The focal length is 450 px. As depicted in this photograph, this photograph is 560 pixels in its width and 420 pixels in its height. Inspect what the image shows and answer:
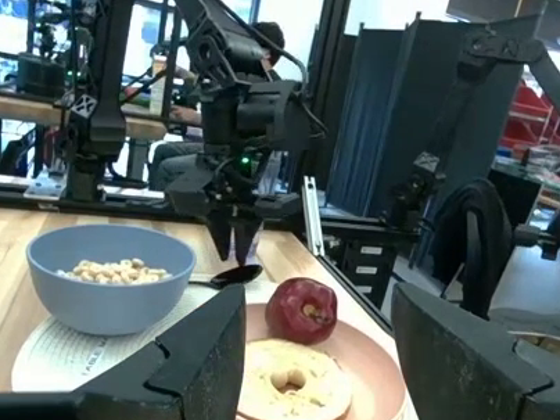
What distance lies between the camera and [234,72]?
49.0 cm

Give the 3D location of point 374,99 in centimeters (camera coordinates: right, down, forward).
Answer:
(77.1, -89.9, 368.8)

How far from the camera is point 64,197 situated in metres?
0.702

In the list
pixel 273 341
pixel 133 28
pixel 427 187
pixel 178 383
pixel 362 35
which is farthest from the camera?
pixel 362 35

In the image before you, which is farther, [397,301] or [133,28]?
[133,28]

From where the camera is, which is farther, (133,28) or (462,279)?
(462,279)

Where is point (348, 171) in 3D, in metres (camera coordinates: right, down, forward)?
(0.578, -0.325, 3.819)

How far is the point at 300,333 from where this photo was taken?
40.3 centimetres

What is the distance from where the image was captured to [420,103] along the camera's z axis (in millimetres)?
3507

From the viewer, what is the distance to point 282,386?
1.163ft

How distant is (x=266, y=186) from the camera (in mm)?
556

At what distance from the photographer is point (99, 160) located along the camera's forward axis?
0.706 meters

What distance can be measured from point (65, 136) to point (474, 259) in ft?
3.456

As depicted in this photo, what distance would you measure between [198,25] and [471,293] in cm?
109.1

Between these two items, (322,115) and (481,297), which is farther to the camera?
(481,297)

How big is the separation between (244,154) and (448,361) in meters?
0.450

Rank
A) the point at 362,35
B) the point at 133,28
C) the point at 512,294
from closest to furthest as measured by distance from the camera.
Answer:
the point at 133,28, the point at 512,294, the point at 362,35

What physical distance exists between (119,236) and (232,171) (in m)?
0.150

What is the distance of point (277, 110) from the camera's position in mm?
466

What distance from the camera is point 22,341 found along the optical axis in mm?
377

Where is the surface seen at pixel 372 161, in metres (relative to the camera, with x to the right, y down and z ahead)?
(0.754, -0.395, 3.705)

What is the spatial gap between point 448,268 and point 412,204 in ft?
1.734

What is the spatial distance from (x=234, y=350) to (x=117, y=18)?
65.2 cm
